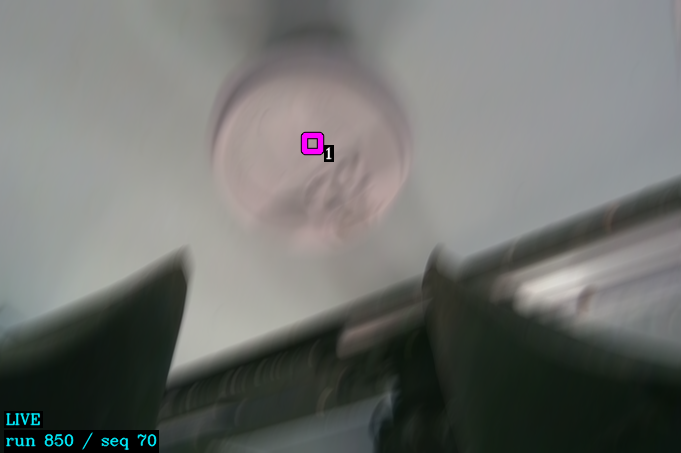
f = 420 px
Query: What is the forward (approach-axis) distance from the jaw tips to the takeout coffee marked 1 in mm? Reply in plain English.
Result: Still 49 millimetres.
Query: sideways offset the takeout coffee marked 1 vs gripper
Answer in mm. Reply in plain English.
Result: Approximately 3 millimetres to the right.
